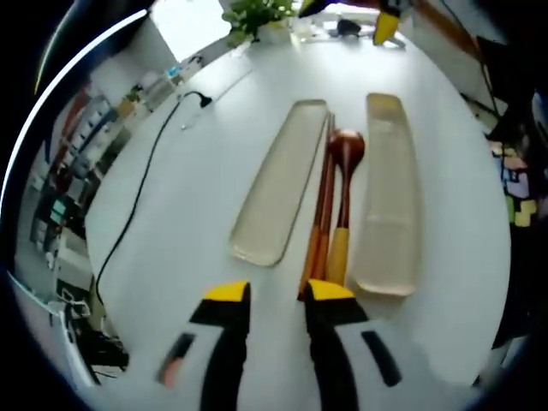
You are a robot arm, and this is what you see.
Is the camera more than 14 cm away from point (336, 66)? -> Yes.
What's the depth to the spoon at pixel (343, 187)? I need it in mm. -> 161 mm.
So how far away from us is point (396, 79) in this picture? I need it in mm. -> 238 mm.
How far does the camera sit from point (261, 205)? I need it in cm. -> 18.1 cm.
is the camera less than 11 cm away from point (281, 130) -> No.
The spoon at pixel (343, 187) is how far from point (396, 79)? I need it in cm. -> 30.5 cm.
